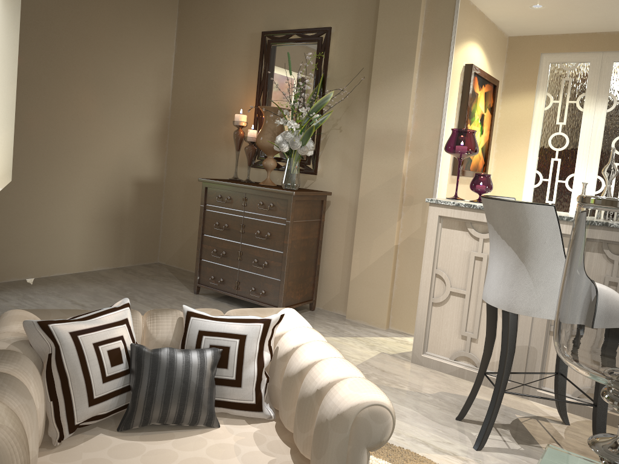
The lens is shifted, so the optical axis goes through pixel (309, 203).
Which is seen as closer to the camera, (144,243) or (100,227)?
(100,227)

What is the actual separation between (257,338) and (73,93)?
3.08 m

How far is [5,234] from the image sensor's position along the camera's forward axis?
353 cm

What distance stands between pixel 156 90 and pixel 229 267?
5.70 ft

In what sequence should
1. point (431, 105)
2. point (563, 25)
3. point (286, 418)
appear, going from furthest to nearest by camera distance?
1. point (563, 25)
2. point (431, 105)
3. point (286, 418)

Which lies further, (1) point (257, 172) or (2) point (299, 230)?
(1) point (257, 172)

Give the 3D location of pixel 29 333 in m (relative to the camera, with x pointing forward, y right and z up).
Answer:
(1.17, -0.61, -0.28)

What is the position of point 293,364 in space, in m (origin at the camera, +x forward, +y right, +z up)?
(1.32, -0.04, -0.40)

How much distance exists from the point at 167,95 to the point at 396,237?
2367mm

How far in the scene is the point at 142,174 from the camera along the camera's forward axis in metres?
4.37

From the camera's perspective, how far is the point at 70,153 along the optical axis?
3.83m

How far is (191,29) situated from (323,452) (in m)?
3.93

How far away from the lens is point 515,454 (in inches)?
78.0

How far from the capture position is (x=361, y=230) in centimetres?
342

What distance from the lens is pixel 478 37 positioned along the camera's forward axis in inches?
136

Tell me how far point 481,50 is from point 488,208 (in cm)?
189

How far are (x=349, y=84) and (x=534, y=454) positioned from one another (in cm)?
237

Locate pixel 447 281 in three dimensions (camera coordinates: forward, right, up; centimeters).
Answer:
(273, 70, -40)

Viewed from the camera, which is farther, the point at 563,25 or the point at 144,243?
the point at 144,243

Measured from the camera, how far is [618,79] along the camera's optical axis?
3608 millimetres

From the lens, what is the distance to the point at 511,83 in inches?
157

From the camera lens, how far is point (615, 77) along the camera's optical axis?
362cm

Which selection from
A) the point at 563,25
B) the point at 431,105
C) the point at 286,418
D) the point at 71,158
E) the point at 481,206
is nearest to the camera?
the point at 286,418
